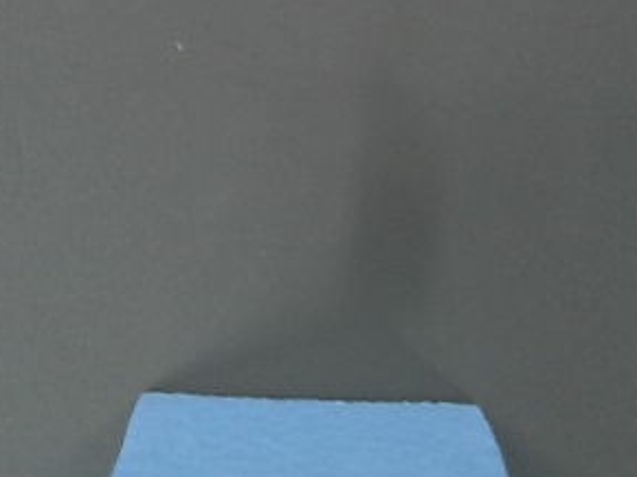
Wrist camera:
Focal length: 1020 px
How far into the scene is the surface at (x=565, y=170), counting from the camera? Answer in centimetres. Leave out the unit. -> 17.3
If I drew a straight line from the surface at (x=565, y=170) to the surface at (x=34, y=396), how long would it be? Answer in centimetres. Leave out the unit. -> 10.1
Tell me how far into the scene the surface at (x=34, y=396) sits, measured from the camera. Answer in centimetres. Leave out the unit. -> 18.5
Work out how far the surface at (x=181, y=352) is from the camera's viewpoint. Answer in centimetres. Leave out the unit. -> 18.2
At what distance from the camera does the surface at (x=499, y=467) appear? Answer in centimetres. Leave out the unit. -> 16.4
Distance of the surface at (x=181, y=352) relative to the surface at (x=537, y=143)? Answer in centimetres. Leave out the unit. -> 7.1
does the surface at (x=337, y=45) exceed 9.9 centimetres in distance from the camera
Reply YES or NO. -> YES
Can you estimate how far the surface at (x=512, y=361) is from the surface at (x=499, y=467)? Answer in centimetres. Leave out the unit. -> 2.4
